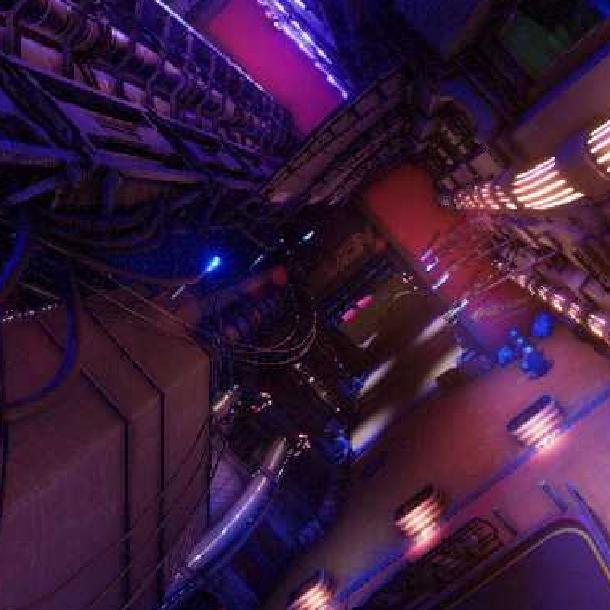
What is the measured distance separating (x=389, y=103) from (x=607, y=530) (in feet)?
42.7

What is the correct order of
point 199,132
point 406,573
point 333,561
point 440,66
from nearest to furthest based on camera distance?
point 440,66 < point 199,132 < point 406,573 < point 333,561

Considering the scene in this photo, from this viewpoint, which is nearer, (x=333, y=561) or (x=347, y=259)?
(x=333, y=561)

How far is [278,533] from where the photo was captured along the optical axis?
2985 centimetres

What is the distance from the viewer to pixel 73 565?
8883mm

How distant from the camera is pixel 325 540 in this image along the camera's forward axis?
2850cm

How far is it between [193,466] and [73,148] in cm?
880

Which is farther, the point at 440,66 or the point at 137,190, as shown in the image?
the point at 137,190

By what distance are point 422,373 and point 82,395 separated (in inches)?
1266

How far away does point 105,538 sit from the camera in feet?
32.1

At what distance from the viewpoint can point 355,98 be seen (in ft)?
32.9

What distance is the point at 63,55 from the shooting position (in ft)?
34.3

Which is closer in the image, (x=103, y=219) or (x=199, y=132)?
(x=103, y=219)

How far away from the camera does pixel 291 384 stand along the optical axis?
41507mm

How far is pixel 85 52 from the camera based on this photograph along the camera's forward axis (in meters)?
11.2

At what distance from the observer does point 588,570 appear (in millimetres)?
14031

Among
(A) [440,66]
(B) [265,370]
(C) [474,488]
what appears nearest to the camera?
(A) [440,66]

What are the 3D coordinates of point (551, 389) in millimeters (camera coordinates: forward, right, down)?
(22437, 10929, 3614)

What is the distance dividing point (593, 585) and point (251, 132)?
67.8ft

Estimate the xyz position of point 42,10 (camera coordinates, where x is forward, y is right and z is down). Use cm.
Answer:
(944, -487, -554)

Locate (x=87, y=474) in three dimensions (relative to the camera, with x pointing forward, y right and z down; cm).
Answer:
(900, -354, 272)

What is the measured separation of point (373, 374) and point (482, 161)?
133 ft

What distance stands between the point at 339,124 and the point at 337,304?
25237mm
